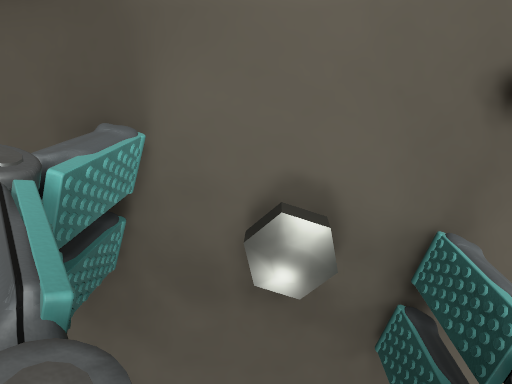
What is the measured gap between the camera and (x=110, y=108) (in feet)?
0.397

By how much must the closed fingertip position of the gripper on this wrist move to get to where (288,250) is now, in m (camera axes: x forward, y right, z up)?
(-0.008, 0.006, 0.003)

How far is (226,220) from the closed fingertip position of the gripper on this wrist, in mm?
19

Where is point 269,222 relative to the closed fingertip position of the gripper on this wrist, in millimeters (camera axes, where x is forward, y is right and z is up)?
(-6, 0, 12)

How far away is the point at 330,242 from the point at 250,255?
0.084 ft

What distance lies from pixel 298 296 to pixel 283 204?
3.1 cm

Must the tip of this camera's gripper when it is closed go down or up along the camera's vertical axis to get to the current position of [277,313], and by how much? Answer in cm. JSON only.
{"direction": "down", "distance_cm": 2.3}

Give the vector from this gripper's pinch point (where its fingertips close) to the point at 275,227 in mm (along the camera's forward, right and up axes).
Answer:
(-7, 2, 10)

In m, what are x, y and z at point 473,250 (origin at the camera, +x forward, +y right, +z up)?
(0.116, 0.065, -0.017)

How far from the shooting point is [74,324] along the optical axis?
150mm

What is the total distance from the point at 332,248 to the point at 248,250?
0.087 feet

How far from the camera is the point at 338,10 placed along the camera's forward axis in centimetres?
10.8

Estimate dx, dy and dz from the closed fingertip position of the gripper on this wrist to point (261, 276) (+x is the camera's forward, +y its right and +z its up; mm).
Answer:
(-1, -3, -6)

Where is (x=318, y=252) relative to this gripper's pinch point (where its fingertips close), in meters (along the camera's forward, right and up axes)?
(-0.006, 0.015, 0.002)

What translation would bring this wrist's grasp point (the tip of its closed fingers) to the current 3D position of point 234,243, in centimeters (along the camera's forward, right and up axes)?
(0.7, -1.2, 0.4)

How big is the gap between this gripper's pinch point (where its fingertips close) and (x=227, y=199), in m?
0.023

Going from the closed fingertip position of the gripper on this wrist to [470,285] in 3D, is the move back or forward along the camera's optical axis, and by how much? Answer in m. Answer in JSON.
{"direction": "back", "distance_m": 0.024}

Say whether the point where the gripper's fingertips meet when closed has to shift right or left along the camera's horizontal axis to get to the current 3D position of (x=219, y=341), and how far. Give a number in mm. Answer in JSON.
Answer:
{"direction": "left", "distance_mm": 18}

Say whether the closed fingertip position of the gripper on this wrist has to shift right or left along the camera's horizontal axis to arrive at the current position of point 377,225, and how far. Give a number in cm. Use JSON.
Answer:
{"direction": "right", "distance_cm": 3.6}

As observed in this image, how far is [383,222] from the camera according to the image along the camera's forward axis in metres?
0.129
